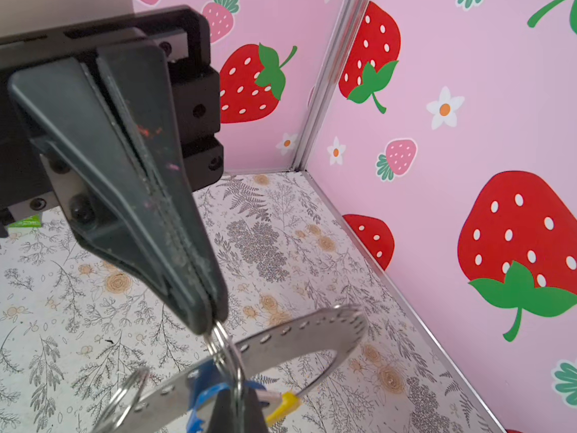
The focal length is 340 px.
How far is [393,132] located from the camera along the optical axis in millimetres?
697

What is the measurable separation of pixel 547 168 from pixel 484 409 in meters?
0.342

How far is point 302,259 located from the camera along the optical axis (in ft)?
2.173

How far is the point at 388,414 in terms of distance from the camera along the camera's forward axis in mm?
496

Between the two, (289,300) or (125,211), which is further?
(289,300)

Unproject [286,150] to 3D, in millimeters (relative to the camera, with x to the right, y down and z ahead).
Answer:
(-12, -165, 911)

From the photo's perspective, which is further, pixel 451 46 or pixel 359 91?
pixel 359 91

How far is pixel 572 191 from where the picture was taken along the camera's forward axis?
18.97 inches

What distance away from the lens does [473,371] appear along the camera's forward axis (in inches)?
23.49

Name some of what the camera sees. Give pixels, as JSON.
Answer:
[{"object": "blue tag", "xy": [200, 397]}, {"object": "keyring", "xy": [305, 341]}]

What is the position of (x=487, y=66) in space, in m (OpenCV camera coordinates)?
(0.285, -0.207, 0.552)

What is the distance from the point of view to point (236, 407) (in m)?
0.083

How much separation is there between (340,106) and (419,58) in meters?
0.207

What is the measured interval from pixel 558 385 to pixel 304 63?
67.3cm

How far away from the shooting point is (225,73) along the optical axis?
700mm

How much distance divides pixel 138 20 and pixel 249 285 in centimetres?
49.0

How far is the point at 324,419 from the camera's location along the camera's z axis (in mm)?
459

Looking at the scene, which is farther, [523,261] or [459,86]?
[459,86]
